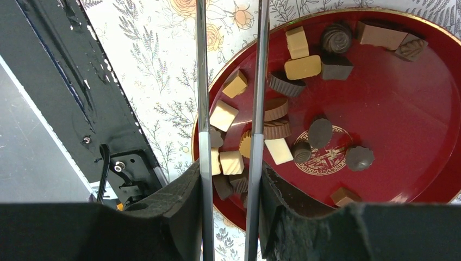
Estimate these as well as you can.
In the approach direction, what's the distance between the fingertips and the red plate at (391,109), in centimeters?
Along the tool axis, the red plate at (391,109) sits beyond the tool tip by 9.5 cm.
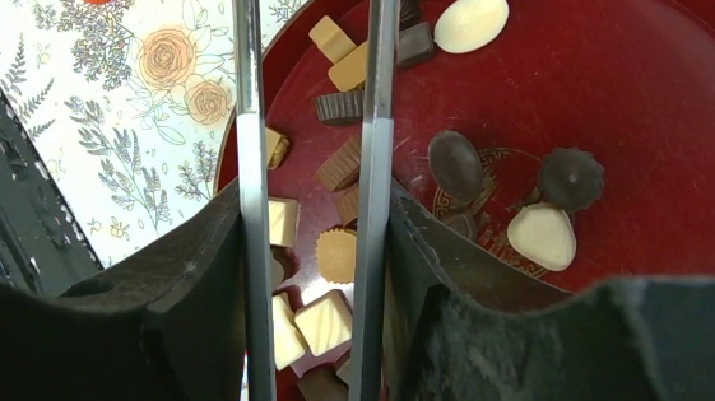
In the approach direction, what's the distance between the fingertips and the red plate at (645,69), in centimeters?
Along the tool axis, the red plate at (645,69) sits beyond the tool tip by 11.7 cm.
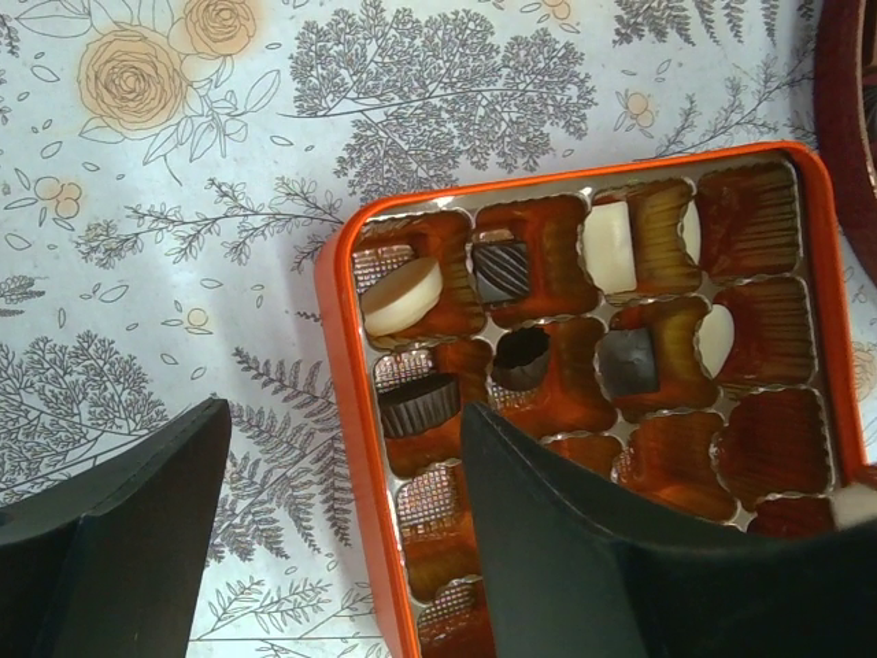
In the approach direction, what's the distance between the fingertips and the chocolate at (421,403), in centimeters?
Along the tool axis, the chocolate at (421,403) sits beyond the tool tip by 4.1 cm.
